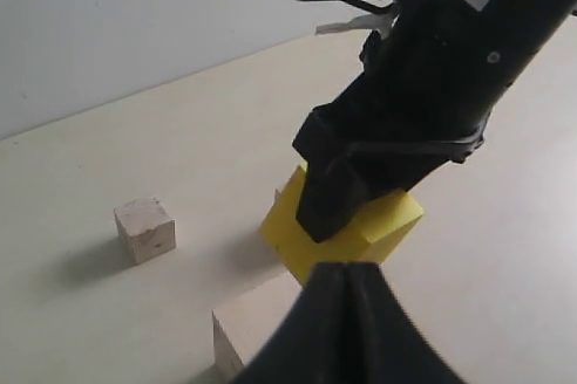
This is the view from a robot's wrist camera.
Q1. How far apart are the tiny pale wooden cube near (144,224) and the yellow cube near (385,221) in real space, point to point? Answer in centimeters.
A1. My estimate is 26.8 cm.

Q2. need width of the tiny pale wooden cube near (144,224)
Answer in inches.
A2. Maybe 1.8 in.

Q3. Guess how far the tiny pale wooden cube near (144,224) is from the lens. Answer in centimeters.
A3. The depth is 50.8 cm.

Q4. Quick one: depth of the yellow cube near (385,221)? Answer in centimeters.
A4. Its depth is about 32.8 cm.

